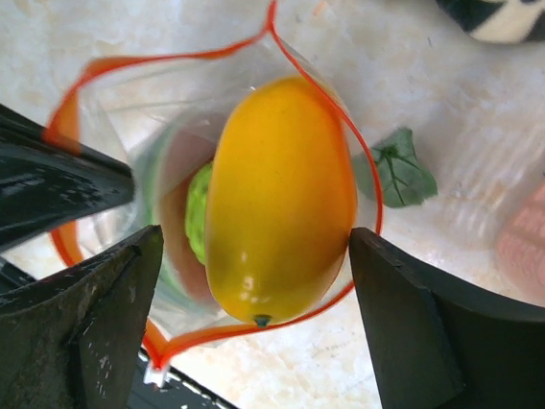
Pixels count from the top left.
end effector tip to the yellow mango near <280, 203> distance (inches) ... 0.8
